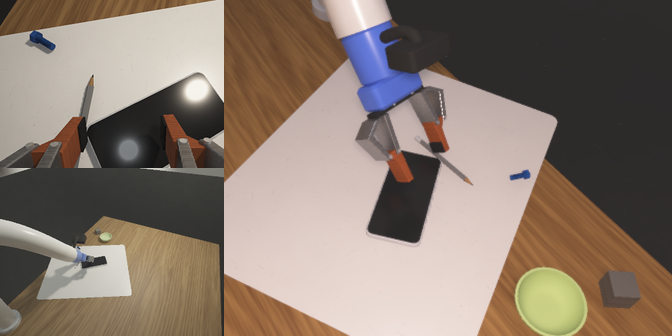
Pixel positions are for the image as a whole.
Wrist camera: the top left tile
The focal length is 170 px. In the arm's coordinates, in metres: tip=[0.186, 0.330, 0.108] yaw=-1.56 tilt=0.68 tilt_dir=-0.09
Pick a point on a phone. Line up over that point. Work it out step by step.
Phone: pixel (138, 130)
Spot straight below the gripper: (123, 130)
Gap right in the image ≈ 0.015 m
Gap up in the image ≈ 0.000 m
Image right, in the arm's axes = (cos(yaw), sin(yaw)) = (cos(-1.56), sin(-1.56)) = (0.011, -1.000)
Image up, in the arm's axes = (-sin(yaw), cos(yaw)) = (1.000, 0.011)
Move = gap right × image right + gap up × image up = 0.015 × (0.011, -1.000) + 0.000 × (1.000, 0.011) = (0.000, -0.015) m
New position = tip + move = (0.186, 0.330) + (0.000, -0.015) = (0.186, 0.315) m
Distance to move = √(0.000² + (-0.015)²) = 0.015 m
Lined up to begin with (within 0.02 m)? 0.015 < 0.02, so yes
